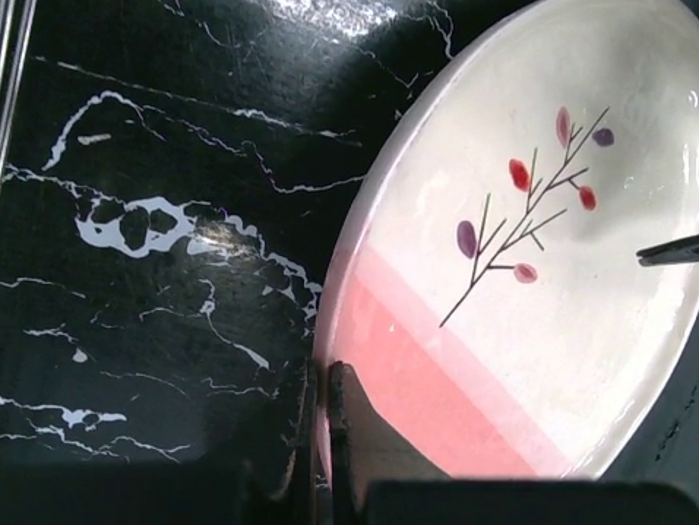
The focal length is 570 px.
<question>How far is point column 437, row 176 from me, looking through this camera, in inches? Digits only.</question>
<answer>6.0</answer>
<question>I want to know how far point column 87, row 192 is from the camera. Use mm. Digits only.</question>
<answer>211</answer>
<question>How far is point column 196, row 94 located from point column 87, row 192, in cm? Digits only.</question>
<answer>5.5</answer>
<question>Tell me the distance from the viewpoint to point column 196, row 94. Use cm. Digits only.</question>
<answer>20.6</answer>
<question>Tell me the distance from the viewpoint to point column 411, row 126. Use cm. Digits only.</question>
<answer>13.6</answer>
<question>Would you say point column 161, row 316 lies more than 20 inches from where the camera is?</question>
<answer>No.</answer>
